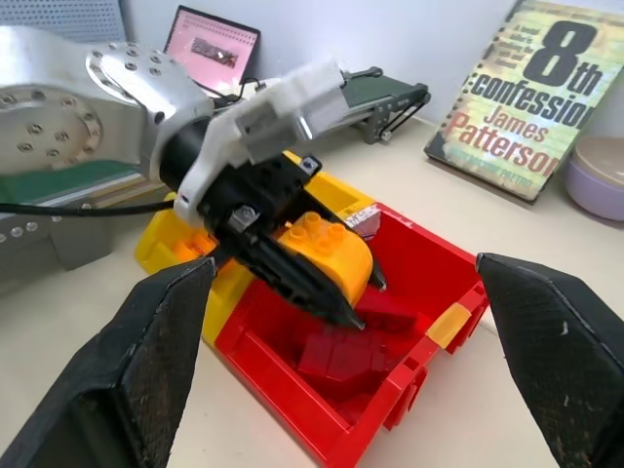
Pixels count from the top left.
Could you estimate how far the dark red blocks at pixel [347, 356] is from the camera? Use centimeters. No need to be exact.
Roughly 26cm.
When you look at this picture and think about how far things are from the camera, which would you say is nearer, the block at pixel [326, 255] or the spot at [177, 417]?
The spot at [177, 417].
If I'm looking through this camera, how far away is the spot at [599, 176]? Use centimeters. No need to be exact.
Roughly 47cm.
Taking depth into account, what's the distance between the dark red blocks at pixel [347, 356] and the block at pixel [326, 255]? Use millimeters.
Roughly 95mm.
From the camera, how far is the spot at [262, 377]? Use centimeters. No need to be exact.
Roughly 24cm.
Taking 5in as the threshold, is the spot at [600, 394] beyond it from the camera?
No.
